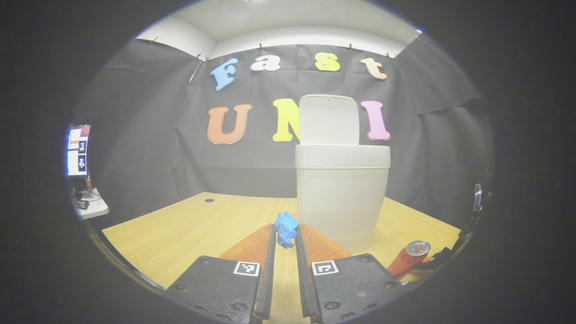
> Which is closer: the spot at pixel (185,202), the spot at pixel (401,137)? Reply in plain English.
Of the spot at pixel (185,202) and the spot at pixel (401,137), the shallower in depth is the spot at pixel (185,202).
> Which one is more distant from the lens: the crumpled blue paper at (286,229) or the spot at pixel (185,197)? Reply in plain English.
Of the crumpled blue paper at (286,229) and the spot at pixel (185,197), the one sitting further away is the spot at pixel (185,197).
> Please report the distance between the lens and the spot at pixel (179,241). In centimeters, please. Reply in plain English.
The camera depth at the spot at pixel (179,241) is 24.7 centimeters.
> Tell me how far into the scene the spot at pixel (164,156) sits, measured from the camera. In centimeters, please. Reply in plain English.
The spot at pixel (164,156) sits 66.6 centimeters from the camera.
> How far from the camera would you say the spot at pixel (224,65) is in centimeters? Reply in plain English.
From the lens, the spot at pixel (224,65) is about 78.7 centimeters away.
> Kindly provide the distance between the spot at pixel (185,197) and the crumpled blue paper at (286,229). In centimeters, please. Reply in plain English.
The crumpled blue paper at (286,229) lies at a distance from the spot at pixel (185,197) of about 94.3 centimeters.
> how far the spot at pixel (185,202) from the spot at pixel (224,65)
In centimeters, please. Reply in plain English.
The actual distance between the spot at pixel (185,202) and the spot at pixel (224,65) is close to 112.6 centimeters.
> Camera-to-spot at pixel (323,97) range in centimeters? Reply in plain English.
The distance from the camera to the spot at pixel (323,97) is 37.3 centimeters.
